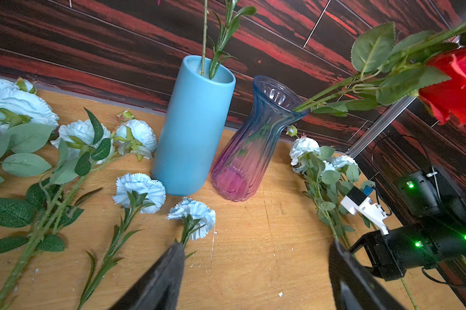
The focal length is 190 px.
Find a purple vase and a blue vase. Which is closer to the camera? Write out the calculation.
Purple vase: at (238, 169), depth ≈ 34.0 cm
Blue vase: at (197, 110), depth ≈ 24.4 cm
Compare the depths: 24.4 < 34.0
Answer: blue vase
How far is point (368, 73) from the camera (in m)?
0.197
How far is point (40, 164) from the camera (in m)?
0.257
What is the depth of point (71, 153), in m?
0.267
